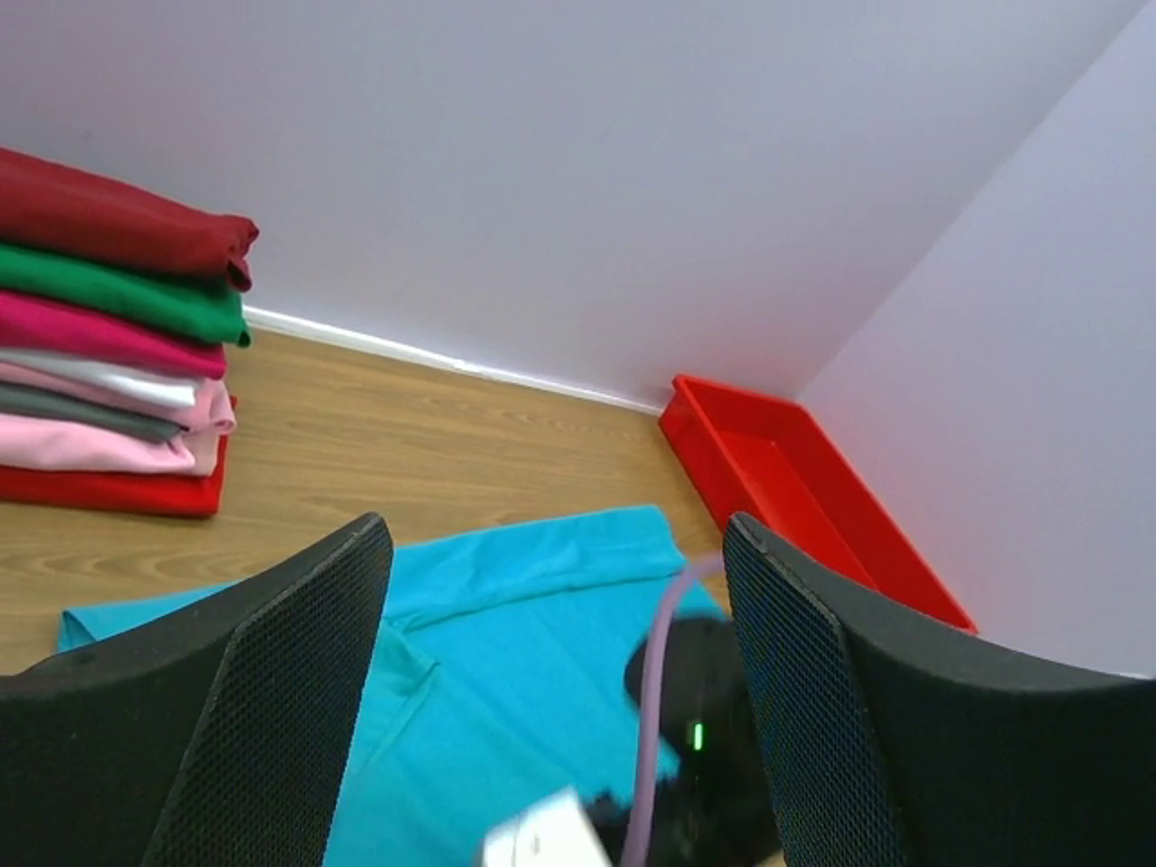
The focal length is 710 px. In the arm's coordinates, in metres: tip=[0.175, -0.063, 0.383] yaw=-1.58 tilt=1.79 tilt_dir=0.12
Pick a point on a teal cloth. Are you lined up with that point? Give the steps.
Teal cloth: pixel (495, 705)
Going straight down, the gripper lands: below the picture
Offset right in the picture ≈ 0.133 m
Offset up in the picture ≈ 0.215 m
Picture right, in the arm's axes = (cos(yaw), sin(yaw)) = (cos(-1.58), sin(-1.58)) = (-0.009, -1.000)
Picture up, in the arm's axes = (-sin(yaw), cos(yaw)) = (1.000, -0.009)
Move = offset right · picture right + offset up · picture up = 0.133 · (-0.009, -1.000) + 0.215 · (1.000, -0.009) = (0.214, -0.135) m
Goal = tip + move = (0.175, -0.063) + (0.214, -0.135) = (0.389, -0.198) m
Length of the move = √(0.214² + (-0.135)²) = 0.253 m
Lined up (within 0.02 m)? 0.253 ≥ 0.02, so no
